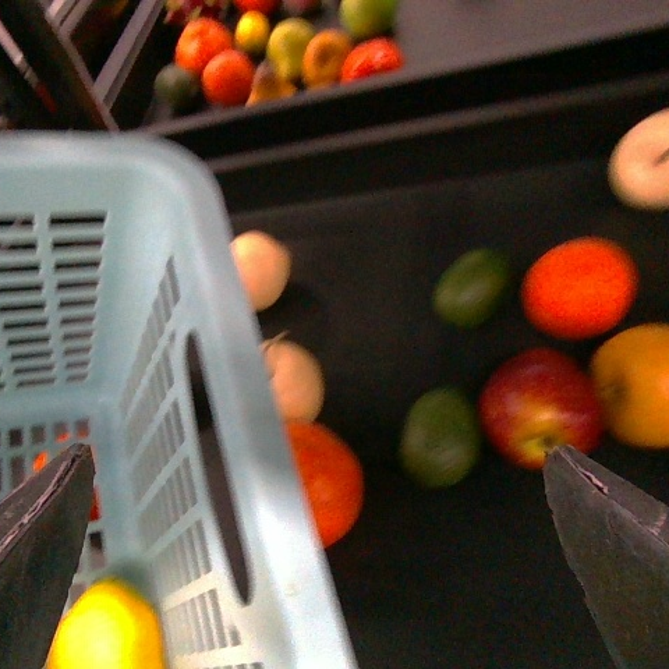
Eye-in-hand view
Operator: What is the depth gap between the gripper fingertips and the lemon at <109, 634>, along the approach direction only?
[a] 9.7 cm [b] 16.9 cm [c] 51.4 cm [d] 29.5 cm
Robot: [a]
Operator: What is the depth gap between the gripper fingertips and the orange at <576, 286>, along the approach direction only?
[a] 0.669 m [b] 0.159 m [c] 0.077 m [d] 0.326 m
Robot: [d]
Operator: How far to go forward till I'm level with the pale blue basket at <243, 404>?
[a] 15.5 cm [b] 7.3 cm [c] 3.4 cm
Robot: [b]
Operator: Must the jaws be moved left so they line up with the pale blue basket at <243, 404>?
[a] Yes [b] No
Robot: [a]
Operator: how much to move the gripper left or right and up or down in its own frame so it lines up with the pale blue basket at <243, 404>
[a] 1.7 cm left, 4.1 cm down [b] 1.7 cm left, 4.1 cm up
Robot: [a]
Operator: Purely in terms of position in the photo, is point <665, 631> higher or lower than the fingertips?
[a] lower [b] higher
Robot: [a]
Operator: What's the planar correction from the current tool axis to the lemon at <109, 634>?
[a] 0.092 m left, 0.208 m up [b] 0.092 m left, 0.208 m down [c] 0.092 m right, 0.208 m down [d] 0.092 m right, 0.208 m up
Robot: [b]
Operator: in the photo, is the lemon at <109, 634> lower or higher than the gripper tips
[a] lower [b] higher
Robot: [a]
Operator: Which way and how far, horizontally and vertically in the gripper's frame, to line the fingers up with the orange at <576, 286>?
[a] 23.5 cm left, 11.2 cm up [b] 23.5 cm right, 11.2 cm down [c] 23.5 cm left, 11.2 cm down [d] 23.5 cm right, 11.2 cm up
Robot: [b]
